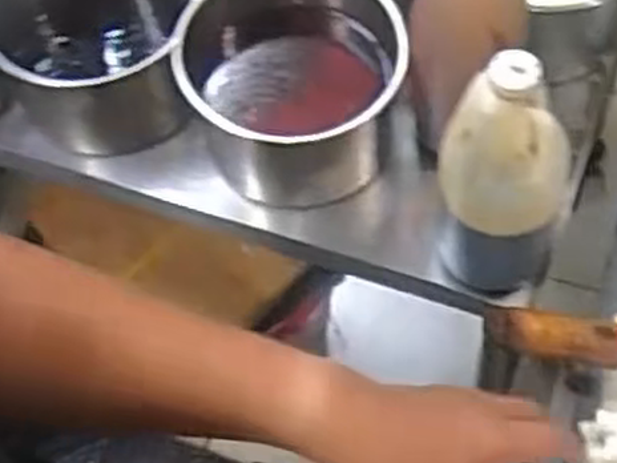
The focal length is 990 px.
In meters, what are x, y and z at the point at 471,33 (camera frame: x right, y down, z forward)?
(0.118, -0.143, 0.712)

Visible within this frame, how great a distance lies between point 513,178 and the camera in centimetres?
64.2

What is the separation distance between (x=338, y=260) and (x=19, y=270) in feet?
1.046

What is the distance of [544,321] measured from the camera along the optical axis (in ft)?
2.195

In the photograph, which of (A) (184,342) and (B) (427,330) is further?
(B) (427,330)

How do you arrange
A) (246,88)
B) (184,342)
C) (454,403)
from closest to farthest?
(184,342)
(454,403)
(246,88)

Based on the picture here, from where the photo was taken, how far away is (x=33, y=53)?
2.852ft

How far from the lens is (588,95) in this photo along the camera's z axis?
2.843 ft

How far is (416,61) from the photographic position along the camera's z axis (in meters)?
0.749

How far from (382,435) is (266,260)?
603mm

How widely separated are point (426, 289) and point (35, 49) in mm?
399

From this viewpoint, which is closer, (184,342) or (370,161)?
(184,342)

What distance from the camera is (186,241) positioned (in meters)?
1.126

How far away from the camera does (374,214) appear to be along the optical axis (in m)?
0.811

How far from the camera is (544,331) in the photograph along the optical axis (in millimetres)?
669

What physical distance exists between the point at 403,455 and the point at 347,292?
0.597 m

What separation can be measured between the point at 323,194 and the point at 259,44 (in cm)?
13.8

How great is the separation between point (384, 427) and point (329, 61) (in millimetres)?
410

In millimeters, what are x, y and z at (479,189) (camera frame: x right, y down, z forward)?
(115, -28, 661)

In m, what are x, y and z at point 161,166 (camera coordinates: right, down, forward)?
(-0.123, -0.054, 0.842)

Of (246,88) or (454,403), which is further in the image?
(246,88)

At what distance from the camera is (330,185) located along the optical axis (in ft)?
2.692

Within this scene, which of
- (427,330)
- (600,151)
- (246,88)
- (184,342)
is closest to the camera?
(184,342)
